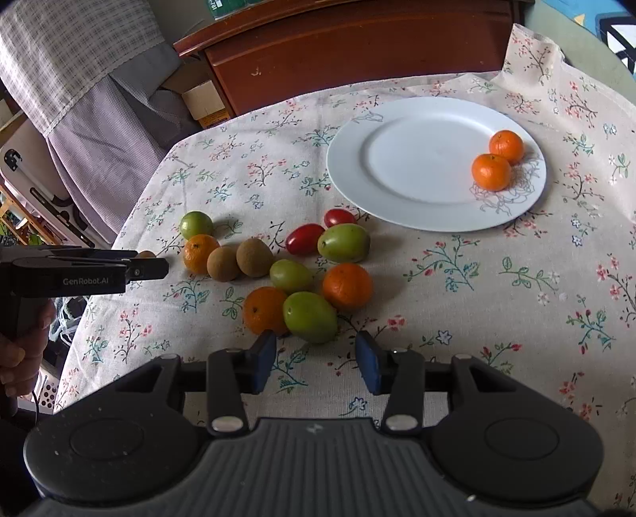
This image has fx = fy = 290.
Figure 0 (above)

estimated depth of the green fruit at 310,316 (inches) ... 6.4
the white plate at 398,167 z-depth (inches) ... 9.6
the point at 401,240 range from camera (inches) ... 8.0
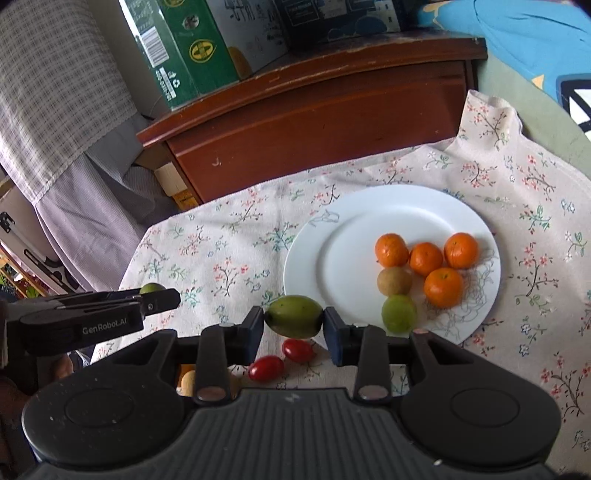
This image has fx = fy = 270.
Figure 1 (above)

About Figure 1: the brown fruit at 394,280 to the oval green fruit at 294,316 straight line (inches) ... 4.2
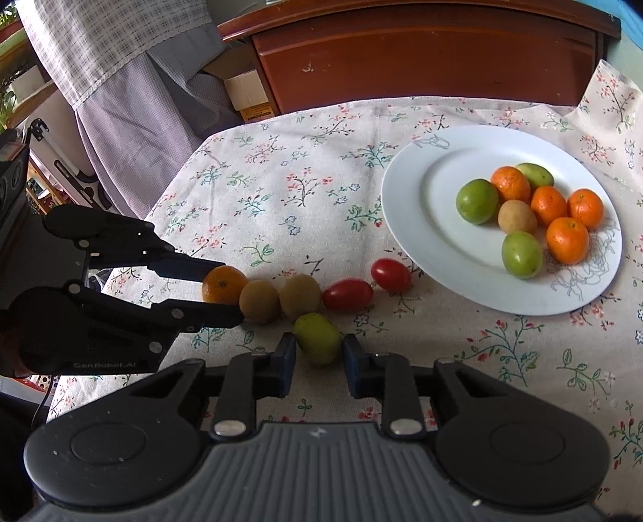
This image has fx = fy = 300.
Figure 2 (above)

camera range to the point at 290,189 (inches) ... 11.1
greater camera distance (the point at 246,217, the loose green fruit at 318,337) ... point at 246,217
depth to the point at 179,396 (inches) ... 2.6
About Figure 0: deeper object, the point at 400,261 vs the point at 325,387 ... point at 400,261
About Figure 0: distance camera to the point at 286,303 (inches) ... 6.6
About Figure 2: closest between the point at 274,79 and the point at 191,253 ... point at 191,253
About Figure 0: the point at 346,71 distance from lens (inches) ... 13.4
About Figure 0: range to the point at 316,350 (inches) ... 6.9
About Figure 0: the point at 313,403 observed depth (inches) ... 6.1
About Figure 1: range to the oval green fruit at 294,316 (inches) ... 5.4
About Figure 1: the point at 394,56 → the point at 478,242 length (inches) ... 8.7
